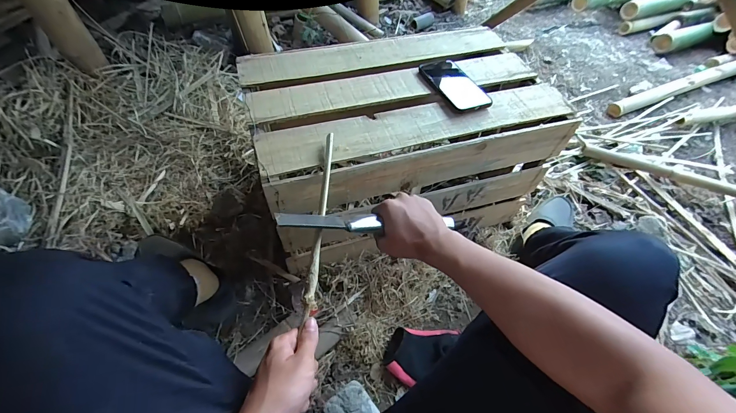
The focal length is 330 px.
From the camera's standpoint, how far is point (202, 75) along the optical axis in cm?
111.0

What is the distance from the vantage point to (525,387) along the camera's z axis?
39.6 centimetres

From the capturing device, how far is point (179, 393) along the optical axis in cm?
29.9

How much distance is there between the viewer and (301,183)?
519 millimetres

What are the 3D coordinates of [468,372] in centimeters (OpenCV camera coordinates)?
(12.7, 21.1, 41.8)

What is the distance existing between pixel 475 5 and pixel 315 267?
6.496ft

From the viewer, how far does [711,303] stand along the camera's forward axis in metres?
0.769

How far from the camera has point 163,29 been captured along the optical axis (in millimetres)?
1427

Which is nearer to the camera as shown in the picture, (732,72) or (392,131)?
(392,131)

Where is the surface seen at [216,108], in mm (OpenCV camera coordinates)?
(-486, -314, 1057)

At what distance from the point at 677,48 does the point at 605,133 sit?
2.950 feet

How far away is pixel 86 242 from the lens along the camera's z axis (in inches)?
29.46

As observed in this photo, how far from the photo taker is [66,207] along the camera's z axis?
796mm

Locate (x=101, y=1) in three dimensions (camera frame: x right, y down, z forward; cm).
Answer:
(-122.8, -94.8, 151.3)

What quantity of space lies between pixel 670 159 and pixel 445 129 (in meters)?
0.982

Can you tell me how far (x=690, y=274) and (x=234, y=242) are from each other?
1127mm

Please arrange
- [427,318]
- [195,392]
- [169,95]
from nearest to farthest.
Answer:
[195,392]
[427,318]
[169,95]

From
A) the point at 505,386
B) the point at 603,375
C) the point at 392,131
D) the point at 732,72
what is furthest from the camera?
the point at 732,72

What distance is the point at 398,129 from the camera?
575 millimetres

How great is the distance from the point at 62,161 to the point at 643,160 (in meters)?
1.689

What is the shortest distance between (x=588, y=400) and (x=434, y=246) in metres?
0.209

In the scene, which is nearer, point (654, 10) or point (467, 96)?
point (467, 96)

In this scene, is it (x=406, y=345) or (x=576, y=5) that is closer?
(x=406, y=345)
